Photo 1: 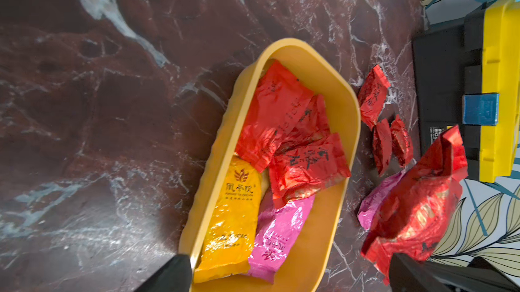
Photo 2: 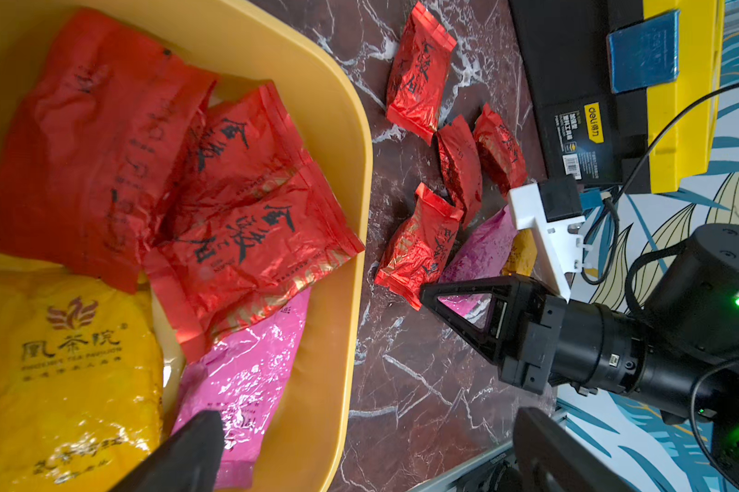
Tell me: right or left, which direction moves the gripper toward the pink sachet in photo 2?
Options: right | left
left
